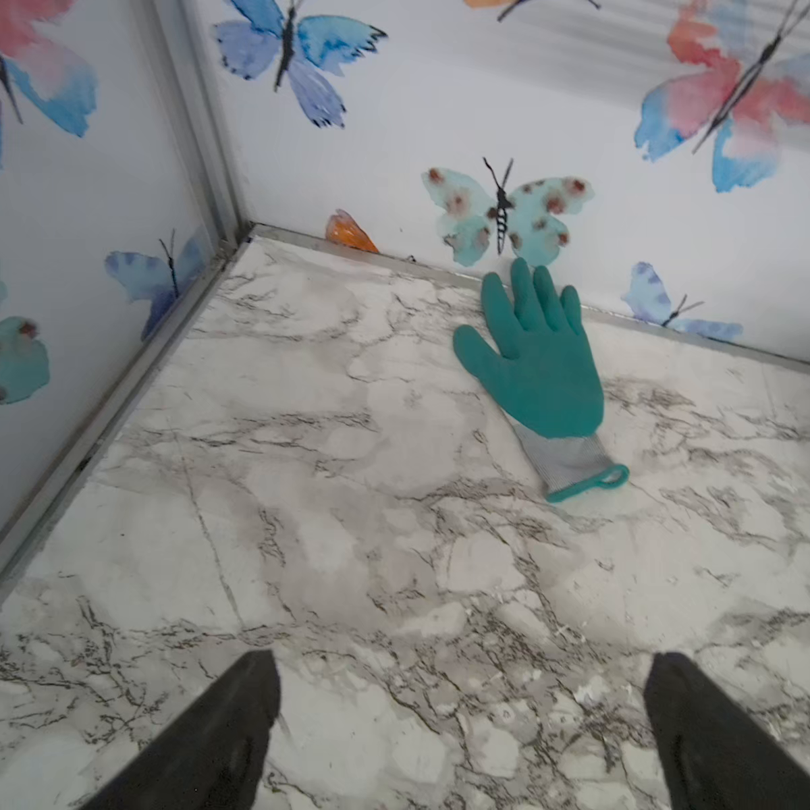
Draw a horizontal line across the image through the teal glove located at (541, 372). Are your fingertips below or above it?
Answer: below
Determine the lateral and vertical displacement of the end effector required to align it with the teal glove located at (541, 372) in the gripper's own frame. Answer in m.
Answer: 0.069 metres to the right / 0.056 metres down
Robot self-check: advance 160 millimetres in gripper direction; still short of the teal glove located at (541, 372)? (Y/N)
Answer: Y
